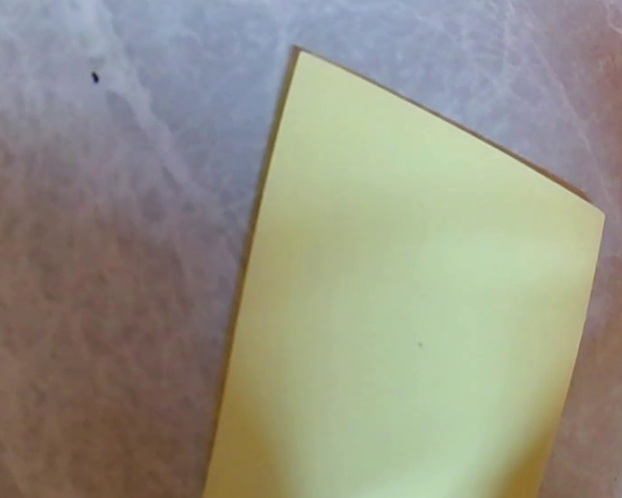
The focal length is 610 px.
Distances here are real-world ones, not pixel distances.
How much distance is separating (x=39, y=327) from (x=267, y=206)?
0.128 ft

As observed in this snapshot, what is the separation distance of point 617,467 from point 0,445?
192 millimetres

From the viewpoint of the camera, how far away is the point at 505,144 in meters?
0.128

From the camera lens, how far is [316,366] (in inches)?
3.96

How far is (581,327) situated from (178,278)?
11.6 centimetres

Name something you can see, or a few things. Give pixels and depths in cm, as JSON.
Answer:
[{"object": "paper", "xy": [405, 331], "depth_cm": 11.2}]

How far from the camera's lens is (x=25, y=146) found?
0.071 meters

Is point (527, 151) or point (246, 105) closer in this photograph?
point (246, 105)

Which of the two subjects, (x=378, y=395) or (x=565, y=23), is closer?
(x=378, y=395)

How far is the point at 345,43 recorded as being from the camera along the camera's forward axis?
101 mm

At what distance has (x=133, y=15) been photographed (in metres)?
0.079

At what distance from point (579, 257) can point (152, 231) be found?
0.115 m

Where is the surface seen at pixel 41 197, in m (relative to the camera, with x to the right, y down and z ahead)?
(-0.035, -0.007, 0.073)

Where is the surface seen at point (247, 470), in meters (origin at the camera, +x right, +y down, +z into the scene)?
(-0.010, 0.036, 0.093)

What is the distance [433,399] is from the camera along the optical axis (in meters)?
0.118

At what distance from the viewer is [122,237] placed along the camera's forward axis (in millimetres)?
80

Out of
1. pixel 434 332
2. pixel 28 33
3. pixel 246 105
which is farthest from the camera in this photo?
pixel 434 332

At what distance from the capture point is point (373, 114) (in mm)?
105
